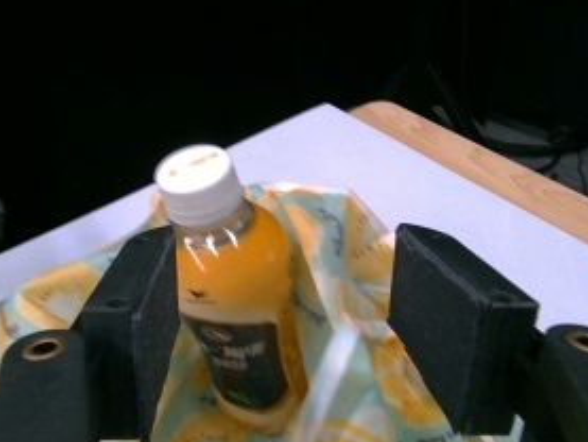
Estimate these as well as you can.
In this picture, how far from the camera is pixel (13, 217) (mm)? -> 1163 mm
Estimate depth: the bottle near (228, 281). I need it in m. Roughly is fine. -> 0.18 m
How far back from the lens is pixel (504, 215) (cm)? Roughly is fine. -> 37 cm
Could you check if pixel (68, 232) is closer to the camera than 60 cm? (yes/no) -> yes
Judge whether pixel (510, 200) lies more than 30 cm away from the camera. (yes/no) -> yes
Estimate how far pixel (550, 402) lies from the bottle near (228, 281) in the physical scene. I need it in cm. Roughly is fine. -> 12 cm
